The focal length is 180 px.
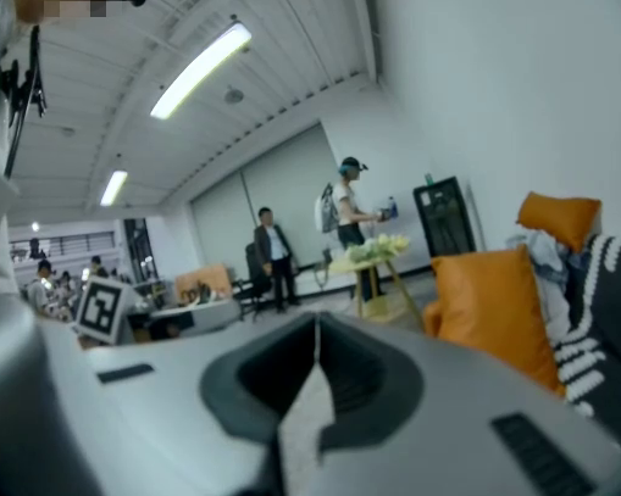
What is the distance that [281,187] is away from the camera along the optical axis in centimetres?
288.9

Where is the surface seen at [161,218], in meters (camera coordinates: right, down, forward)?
(-3.903, -0.657, 4.032)

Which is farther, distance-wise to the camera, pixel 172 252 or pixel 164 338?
pixel 172 252

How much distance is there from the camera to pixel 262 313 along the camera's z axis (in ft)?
9.091

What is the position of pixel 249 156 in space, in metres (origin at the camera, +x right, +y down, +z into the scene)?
(-1.058, -1.541, 2.811)

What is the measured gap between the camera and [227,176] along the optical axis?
3.257m

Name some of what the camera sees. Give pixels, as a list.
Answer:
- big cushion (493, 297)

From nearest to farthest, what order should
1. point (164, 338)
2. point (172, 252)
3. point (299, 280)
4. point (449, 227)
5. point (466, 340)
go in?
point (164, 338) < point (466, 340) < point (449, 227) < point (299, 280) < point (172, 252)

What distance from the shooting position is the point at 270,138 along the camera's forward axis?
260.1 centimetres

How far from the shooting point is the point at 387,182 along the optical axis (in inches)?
83.13

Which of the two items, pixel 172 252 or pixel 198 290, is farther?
pixel 172 252

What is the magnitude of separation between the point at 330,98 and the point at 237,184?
7.296 feet

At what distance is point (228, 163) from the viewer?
2.983 m

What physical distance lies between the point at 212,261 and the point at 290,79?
3.651 meters

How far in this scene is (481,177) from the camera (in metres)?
0.890

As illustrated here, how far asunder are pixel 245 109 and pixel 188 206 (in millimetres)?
2689

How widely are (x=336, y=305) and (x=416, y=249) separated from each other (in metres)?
1.238

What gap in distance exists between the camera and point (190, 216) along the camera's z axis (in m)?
3.717
